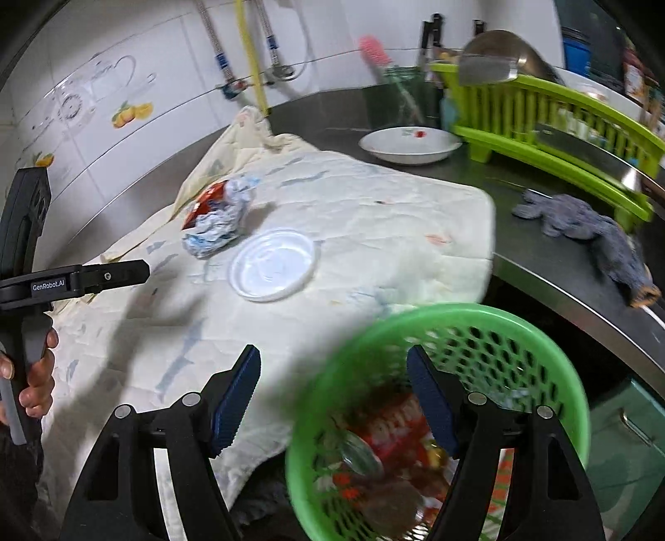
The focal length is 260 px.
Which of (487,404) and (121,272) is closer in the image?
(487,404)

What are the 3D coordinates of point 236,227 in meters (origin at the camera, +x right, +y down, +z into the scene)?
(-0.115, -0.068, 0.292)

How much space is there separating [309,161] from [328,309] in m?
0.35

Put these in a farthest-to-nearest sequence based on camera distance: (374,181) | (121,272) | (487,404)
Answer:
(374,181), (121,272), (487,404)

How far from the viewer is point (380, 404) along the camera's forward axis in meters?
0.25

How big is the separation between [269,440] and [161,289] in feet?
0.80

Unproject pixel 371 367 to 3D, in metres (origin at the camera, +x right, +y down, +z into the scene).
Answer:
(0.040, 0.083, 0.241)

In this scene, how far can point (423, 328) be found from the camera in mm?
241

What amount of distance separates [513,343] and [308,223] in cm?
27.2

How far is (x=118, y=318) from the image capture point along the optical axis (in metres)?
0.28

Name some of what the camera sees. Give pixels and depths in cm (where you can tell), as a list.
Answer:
- green basket [538,335]: 18.3 cm
- wrapper [204,199]: 28.3 cm
- green cabinet [624,436]
- steel counter [560,274]
- red can [386,424]: 22.2 cm

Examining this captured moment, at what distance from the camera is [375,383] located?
0.25 metres

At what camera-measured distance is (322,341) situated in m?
0.21

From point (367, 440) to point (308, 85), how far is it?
0.81 m

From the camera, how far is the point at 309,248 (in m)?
0.26

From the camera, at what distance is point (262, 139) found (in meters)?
0.51

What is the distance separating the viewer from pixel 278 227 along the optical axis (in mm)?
302
